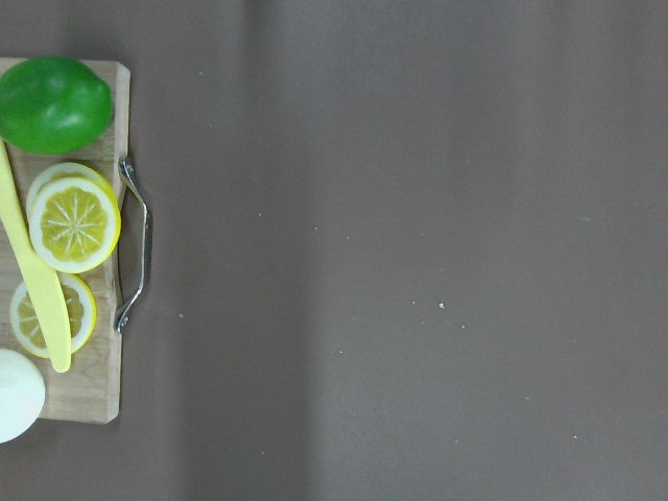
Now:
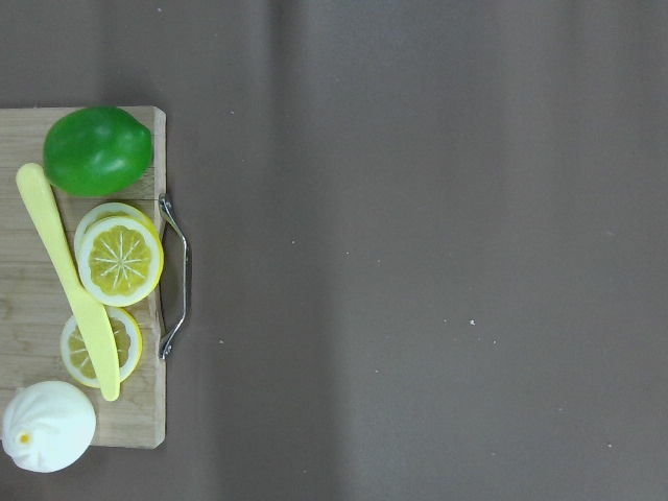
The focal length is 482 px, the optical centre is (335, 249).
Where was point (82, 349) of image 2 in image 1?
[33, 316]
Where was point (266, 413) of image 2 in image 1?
[225, 391]
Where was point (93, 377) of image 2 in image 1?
[43, 346]
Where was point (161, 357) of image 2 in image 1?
[116, 329]
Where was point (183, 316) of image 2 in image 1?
[140, 287]
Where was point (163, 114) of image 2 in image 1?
[127, 71]
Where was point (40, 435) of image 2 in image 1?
out of view
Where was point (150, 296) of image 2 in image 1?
[106, 264]
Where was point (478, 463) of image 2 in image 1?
[441, 450]
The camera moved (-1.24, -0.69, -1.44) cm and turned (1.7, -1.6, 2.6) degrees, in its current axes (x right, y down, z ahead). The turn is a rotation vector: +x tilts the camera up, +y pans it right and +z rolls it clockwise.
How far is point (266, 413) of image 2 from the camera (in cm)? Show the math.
Match in image 1: (225, 391)
Lens distortion: small
Without the rotation = (225, 391) rotated by (-1.7, 1.6, -2.6) degrees = (245, 410)
Shift in x = 245 − 266 = -21 px
Pixels from centre = 245 − 335 = -90 px
Depth = (focal length × move right − pixels from centre × move ahead) / shift = (482 × (-1.24) − (-90) × (-1.44)) / (-21) = (-597.68 − 129.6) / (-21) = -727.28 / (-21) = 34.6 cm
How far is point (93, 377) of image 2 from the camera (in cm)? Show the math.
Match in image 1: (43, 346)
Lens distortion: small
Without the rotation = (43, 346) rotated by (-1.7, 1.6, -2.6) degrees = (64, 372)
Shift in x = 64 − 93 = -29 px
Pixels from centre = 64 − 335 = -271 px
Depth = (focal length × move right − pixels from centre × move ahead) / shift = (482 × (-1.24) − (-271) × (-1.44)) / (-29) = (-597.68 − 390.24) / (-29) = -987.92 / (-29) = 34.1 cm
